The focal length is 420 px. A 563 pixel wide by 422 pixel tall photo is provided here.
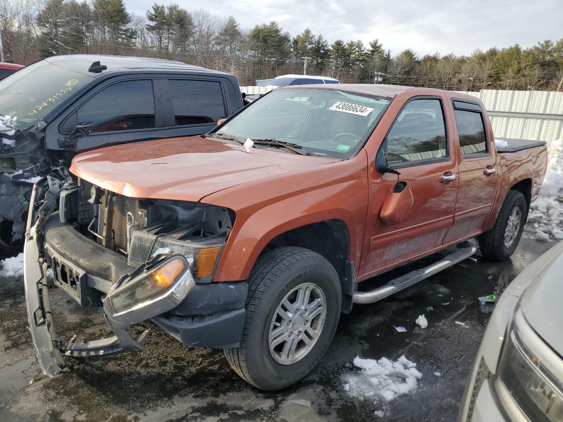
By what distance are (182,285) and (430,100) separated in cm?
275

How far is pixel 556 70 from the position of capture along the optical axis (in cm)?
4972

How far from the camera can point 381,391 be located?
8.58ft

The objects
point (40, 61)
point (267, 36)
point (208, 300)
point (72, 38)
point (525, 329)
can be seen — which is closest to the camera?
point (525, 329)

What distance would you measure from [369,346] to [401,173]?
4.26 ft

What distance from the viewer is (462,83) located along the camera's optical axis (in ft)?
181

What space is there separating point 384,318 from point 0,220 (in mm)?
3356

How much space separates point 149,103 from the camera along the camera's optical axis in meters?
4.47

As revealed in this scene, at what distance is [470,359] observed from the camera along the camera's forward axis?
308 cm

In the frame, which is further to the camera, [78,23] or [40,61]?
[78,23]

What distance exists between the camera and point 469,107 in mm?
4164

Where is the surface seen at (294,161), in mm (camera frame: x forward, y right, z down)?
(2760, 85, -326)

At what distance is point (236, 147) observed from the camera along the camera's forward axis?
317cm

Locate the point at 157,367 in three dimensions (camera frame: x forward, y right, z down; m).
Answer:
(2.76, -0.81, 1.02)

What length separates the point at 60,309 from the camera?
11.3 feet

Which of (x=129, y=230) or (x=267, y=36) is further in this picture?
(x=267, y=36)

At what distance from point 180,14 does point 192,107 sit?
5667 centimetres

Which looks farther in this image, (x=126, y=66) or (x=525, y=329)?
(x=126, y=66)

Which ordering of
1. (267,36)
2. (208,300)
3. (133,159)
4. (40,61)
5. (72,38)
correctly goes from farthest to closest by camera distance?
(267,36), (72,38), (40,61), (133,159), (208,300)

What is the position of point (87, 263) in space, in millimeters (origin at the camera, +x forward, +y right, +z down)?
(2482, -1139, 312)

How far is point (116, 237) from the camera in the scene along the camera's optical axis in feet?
8.87

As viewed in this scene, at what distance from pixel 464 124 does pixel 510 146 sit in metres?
1.39

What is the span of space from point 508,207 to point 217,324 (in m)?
3.93
